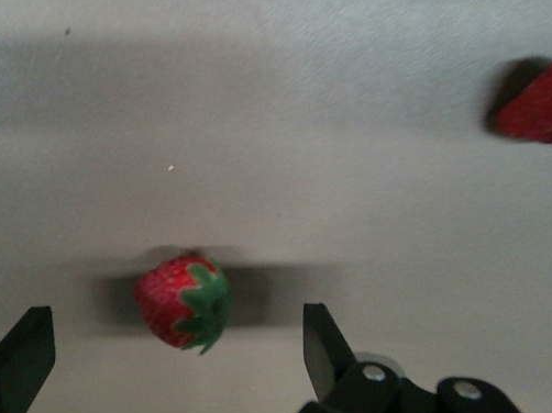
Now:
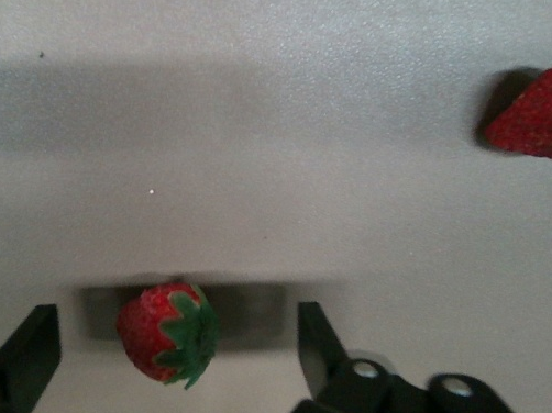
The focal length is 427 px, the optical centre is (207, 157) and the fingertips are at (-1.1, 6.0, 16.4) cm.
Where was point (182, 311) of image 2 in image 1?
[199, 281]
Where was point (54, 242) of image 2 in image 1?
[74, 214]
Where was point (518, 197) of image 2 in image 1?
[522, 181]
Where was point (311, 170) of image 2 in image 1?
[326, 151]
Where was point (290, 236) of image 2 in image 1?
[303, 214]
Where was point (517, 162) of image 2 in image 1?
[524, 148]
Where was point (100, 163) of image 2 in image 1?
[122, 139]
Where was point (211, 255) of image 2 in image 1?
[226, 230]
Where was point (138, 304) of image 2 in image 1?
[156, 274]
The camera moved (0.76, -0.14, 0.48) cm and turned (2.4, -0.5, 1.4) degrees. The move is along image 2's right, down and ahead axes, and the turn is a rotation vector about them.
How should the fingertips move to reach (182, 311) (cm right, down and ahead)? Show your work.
Same point in image 1: (199, 281)
Lens distortion: small
With the camera's turn undone = (199, 281) rotated by (-2.4, 0.5, -1.4) degrees = (206, 301)
Parallax in x = 206 - 182 = 24 px
Pixels from centre = 206 - 207 = -1 px
Depth = (focal length × move right - pixels from centre × move ahead) / parallax = (427 × 0.76 - (-1) × 0.48) / 24 = (324.52 - (-0.48)) / 24 = 325 / 24 = 13.5 cm
Right of the camera = (x - centre x) × depth / focal length = (182 - 207) × 13.5 / 427 = -0.8 cm
Down from the camera = (y - centre y) × depth / focal length = (311 - 157) × 13.5 / 427 = 4.9 cm
Offset = (right, down, depth) - fingertips = (-0.8, 4.9, 13.5) - (-1.1, 6.0, 16.4) = (0.3, -1.1, -2.9) cm
Between the fingers? maybe
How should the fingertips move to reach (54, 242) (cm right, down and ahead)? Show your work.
Same point in image 1: (74, 214)
Lens distortion: small
With the camera's turn undone = (74, 214) rotated by (-2.4, 0.5, -1.4) degrees = (79, 235)
Parallax in x = 79 - 54 = 25 px
Pixels from centre = 79 - 207 = -128 px
Depth = (focal length × move right - pixels from centre × move ahead) / parallax = (427 × 0.76 - (-128) × 0.48) / 25 = (324.52 - (-61.44)) / 25 = 385.96 / 25 = 15.4 cm
Right of the camera = (x - centre x) × depth / focal length = (54 - 207) × 15.4 / 427 = -5.5 cm
Down from the camera = (y - centre y) × depth / focal length = (242 - 157) × 15.4 / 427 = 3.1 cm
Offset = (right, down, depth) - fingertips = (-5.5, 3.1, 15.4) - (-1.1, 6.0, 16.4) = (-4.4, -2.9, -1.0) cm
Between the fingers? no
